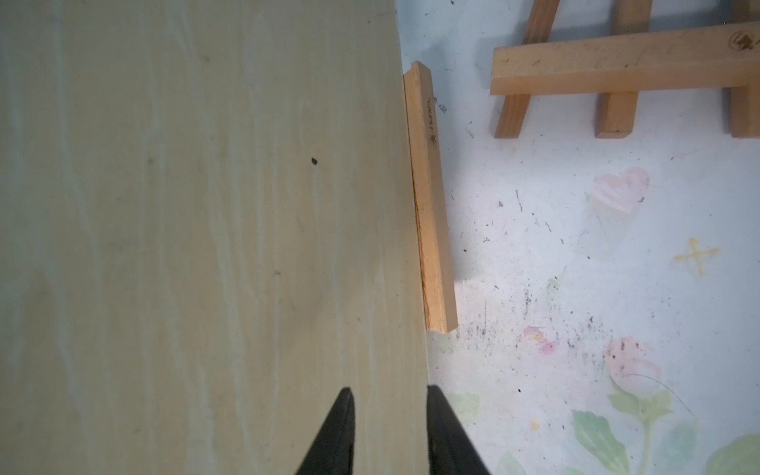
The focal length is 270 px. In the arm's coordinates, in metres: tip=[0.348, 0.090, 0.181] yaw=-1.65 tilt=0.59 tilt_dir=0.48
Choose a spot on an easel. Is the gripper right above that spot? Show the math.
Easel: pixel (631, 61)
Spot straight below the gripper: (434, 321)
Offset right in the picture ≈ 0.126 m
Offset up in the picture ≈ 0.168 m
Picture right, in the arm's axes = (cos(yaw), sin(yaw)) = (cos(-1.65), sin(-1.65)) = (-0.079, -0.997)
Picture up, in the arm's axes = (-sin(yaw), cos(yaw)) = (0.997, -0.079)
Move = offset right × picture right + offset up × picture up = 0.126 × (-0.079, -0.997) + 0.168 × (0.997, -0.079) = (0.158, -0.139) m
New position = tip + move = (0.348, 0.090) + (0.158, -0.139) = (0.506, -0.049) m
Length of the move = √(0.158² + (-0.139)²) = 0.210 m
Lined up (within 0.02 m)? 0.210 ≥ 0.02, so no
